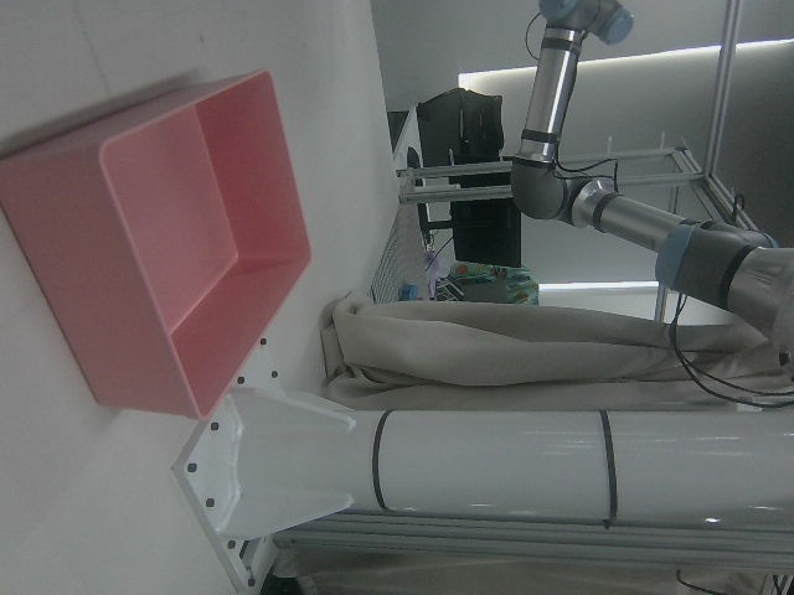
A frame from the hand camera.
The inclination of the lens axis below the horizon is 12°.
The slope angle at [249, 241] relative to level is 89°.
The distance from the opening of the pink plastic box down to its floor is 97 mm.
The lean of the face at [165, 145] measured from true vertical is 89°.
